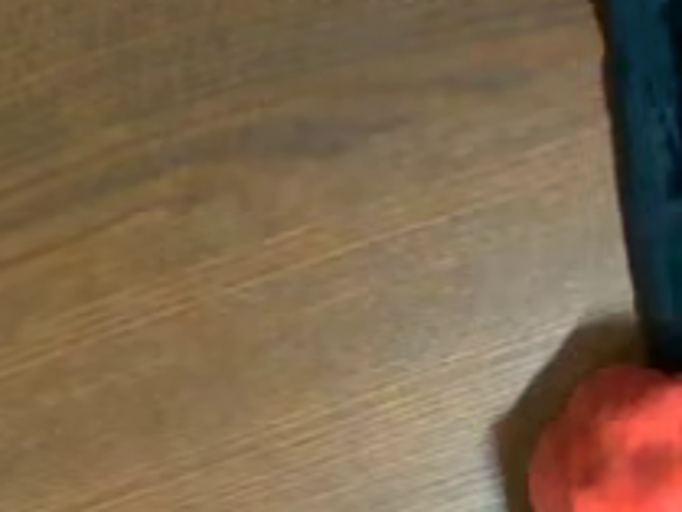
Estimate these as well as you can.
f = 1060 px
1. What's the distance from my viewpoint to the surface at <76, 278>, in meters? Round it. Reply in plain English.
The photo places the surface at <76, 278> at a depth of 0.30 m.
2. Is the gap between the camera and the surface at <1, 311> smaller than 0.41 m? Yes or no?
yes
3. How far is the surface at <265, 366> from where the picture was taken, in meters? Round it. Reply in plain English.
The surface at <265, 366> appears at a camera distance of 0.31 m.
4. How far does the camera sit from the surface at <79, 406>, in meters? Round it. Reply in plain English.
The camera's distance to the surface at <79, 406> comes out to 0.30 m.
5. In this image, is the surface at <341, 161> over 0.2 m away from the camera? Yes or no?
yes
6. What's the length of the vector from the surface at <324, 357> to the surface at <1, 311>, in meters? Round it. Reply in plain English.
Going straight from the surface at <324, 357> to the surface at <1, 311> covers 0.09 m.
